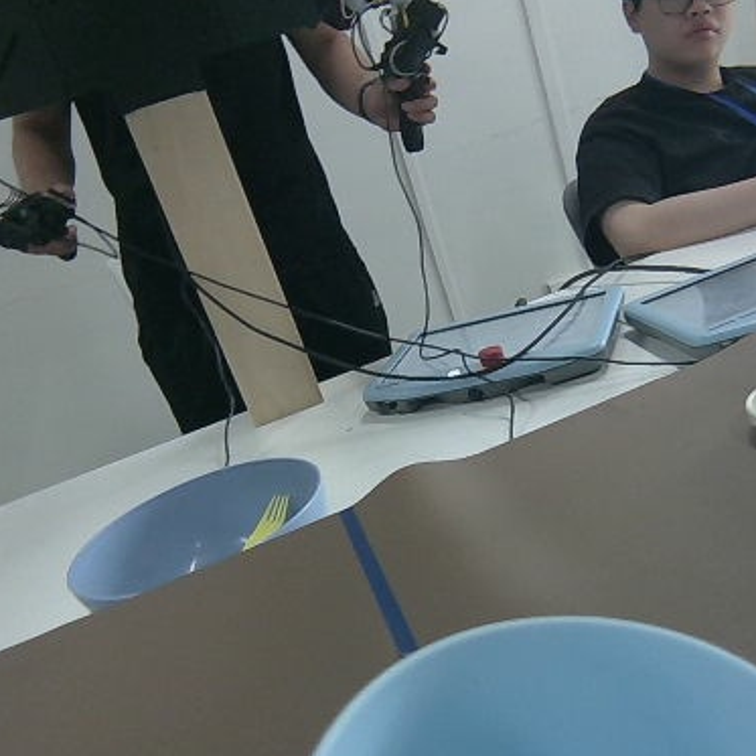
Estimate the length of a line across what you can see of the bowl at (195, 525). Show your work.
Physical span ≈ 19.7 cm
Edge pixels: (67, 578), (320, 473)
Span in the image = √((320 − 67)² + (578 − 473)²) = 274 px
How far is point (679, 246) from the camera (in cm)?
138.8
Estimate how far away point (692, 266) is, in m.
1.232
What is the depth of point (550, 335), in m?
1.089
